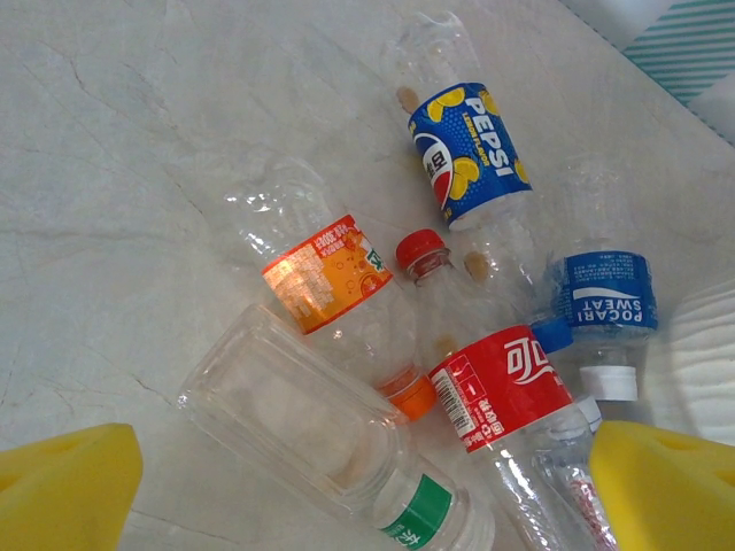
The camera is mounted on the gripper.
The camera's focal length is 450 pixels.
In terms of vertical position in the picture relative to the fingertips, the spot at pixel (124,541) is further down.
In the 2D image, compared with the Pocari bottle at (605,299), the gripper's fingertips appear lower.
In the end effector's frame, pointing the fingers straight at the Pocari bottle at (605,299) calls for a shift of 0.14 meters right and 0.06 meters down.
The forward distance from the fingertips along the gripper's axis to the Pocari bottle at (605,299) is 0.16 meters.
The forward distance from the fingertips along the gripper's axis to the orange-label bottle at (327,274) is 0.13 meters.
